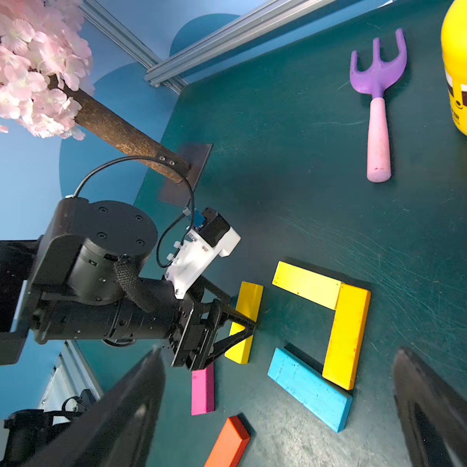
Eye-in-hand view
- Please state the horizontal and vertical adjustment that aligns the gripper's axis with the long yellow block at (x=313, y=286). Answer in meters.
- Right 0.045m, then down 0.108m
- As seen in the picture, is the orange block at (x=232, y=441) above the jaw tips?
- No
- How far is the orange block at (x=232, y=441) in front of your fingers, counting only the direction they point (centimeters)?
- 9.9cm
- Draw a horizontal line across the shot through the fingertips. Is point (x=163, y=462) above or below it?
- Below
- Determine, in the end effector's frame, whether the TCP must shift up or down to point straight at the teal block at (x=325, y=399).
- Down
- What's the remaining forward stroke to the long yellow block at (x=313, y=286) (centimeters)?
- 18.0cm
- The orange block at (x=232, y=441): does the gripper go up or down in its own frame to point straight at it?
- Down
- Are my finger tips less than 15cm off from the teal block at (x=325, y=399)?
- No
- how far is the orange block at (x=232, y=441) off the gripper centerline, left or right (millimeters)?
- Left 46mm
